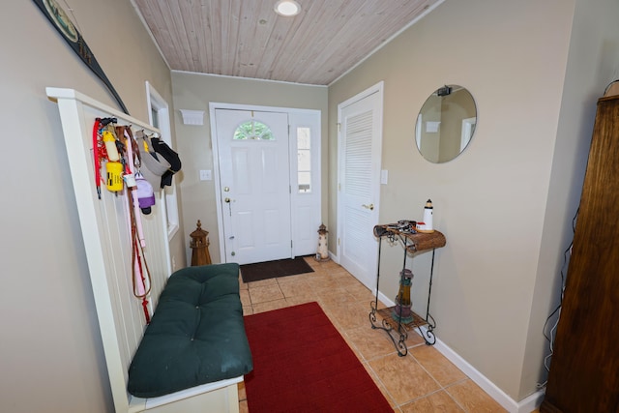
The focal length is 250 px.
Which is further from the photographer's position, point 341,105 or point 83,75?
point 341,105

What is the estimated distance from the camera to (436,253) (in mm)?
1840

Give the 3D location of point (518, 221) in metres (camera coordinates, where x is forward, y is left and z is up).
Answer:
(1.32, -1.12, -0.08)

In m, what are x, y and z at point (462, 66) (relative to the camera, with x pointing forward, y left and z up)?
(1.56, -0.97, 0.89)

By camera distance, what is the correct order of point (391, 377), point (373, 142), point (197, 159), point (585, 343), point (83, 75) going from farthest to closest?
1. point (197, 159)
2. point (373, 142)
3. point (391, 377)
4. point (585, 343)
5. point (83, 75)

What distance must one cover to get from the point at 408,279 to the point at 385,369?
0.65 m

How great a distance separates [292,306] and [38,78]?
232 centimetres

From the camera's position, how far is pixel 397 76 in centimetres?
211

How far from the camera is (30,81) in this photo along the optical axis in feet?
2.33

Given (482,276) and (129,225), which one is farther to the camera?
(482,276)

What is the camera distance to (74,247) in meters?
0.86

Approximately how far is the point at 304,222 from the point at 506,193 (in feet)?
8.48

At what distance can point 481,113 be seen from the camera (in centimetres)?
146

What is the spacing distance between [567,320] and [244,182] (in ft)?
10.2

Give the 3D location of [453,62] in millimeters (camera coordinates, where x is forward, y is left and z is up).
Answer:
(1618, -943, 947)

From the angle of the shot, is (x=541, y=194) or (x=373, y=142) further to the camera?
(x=373, y=142)

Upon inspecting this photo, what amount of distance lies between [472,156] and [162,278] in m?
2.10

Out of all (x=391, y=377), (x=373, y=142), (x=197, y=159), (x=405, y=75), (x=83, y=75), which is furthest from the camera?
(x=197, y=159)

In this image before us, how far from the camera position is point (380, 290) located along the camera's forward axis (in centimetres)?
257

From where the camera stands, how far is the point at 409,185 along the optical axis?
2062 millimetres

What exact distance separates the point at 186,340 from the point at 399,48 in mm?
2515

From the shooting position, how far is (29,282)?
26.8 inches

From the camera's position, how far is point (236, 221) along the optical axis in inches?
131
